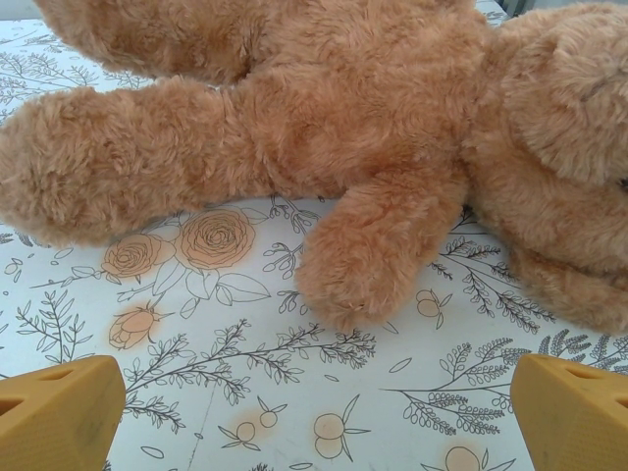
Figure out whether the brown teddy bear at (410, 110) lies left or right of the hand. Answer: Right
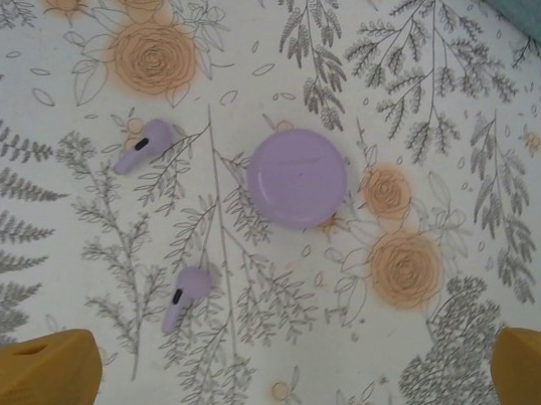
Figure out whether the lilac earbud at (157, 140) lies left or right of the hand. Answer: Left
